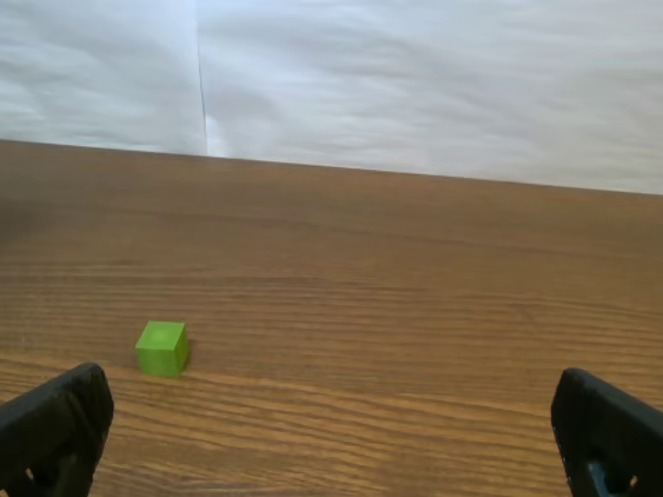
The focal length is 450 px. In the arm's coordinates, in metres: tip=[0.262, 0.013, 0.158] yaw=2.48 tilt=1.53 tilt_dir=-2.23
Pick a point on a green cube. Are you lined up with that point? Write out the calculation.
Green cube: pixel (160, 347)
Spot straight below the gripper: below the picture
Error right in the picture ≈ -0.111 m
Error up in the picture ≈ 0.157 m
Picture right, in the arm's axes = (cos(yaw), sin(yaw)) = (cos(2.48), sin(2.48)) = (-0.789, 0.614)
Picture up, in the arm's axes = (-sin(yaw), cos(yaw)) = (-0.614, -0.789)
Move = error right × picture right + error up × picture up = -0.111 × (-0.789, 0.614) + 0.157 × (-0.614, -0.789) = (-0.009, -0.192) m
Goal = tip + move = (0.262, 0.013) + (-0.009, -0.192) = (0.253, -0.179) m
Distance to move = √((-0.009)² + (-0.192)²) = 0.192 m
Lined up (within 0.02 m)? 0.192 ≥ 0.02, so no
